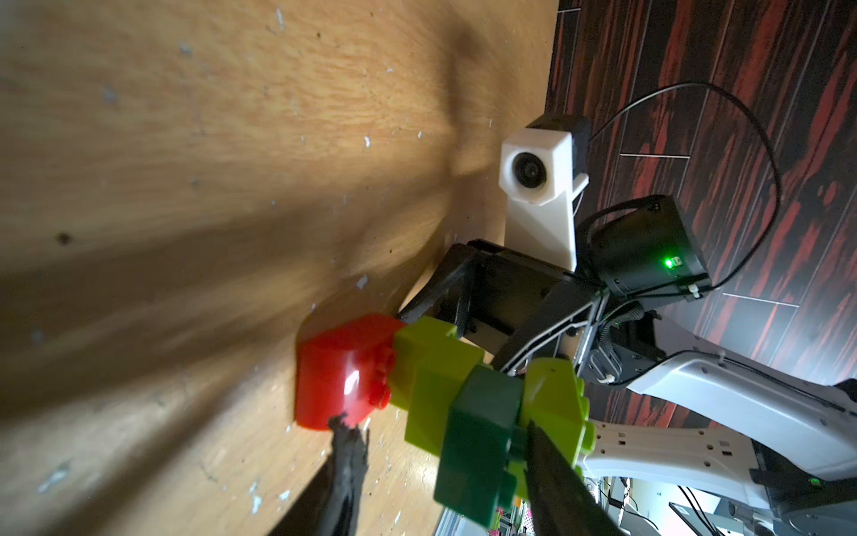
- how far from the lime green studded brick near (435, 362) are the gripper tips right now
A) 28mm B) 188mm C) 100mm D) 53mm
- A
